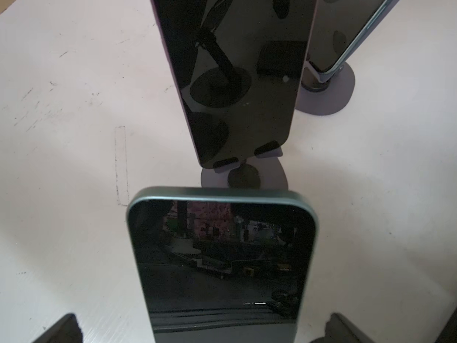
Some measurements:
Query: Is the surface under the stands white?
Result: Yes, it is white.
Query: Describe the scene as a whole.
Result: The view looks down on a pale, lightly scuffed surface with three phones, one in the foreground and two further back. Their screens are dark and glossy, and reflections show in them. Dark tips of what looks like a gripper show at the bottom edge.
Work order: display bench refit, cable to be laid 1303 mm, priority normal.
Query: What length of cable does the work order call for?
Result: 1303 mm
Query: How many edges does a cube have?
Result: Twelve edges
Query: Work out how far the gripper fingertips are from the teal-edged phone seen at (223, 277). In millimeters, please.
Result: 20 millimetres
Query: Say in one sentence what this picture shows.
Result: Three phones with dark, reflective screens are seen from above a white surface, at least two of them on round-based stands.
